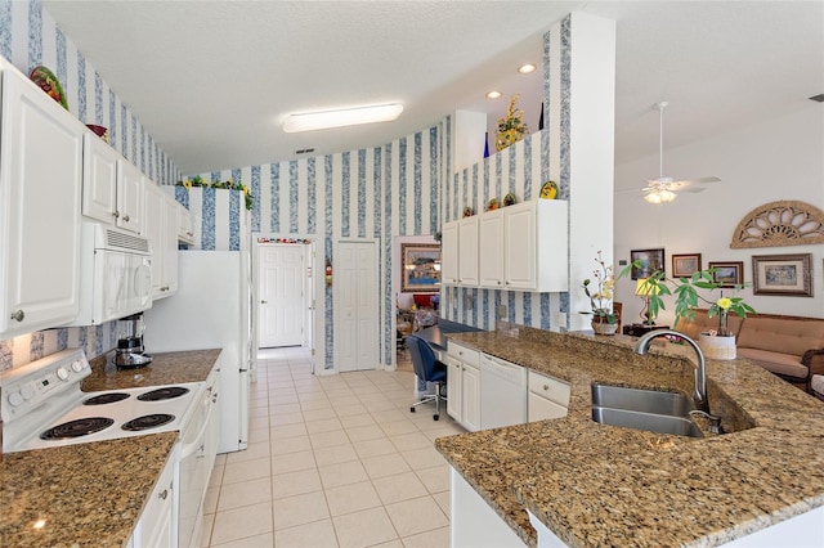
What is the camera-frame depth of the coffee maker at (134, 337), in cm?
264.3
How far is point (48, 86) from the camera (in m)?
1.51
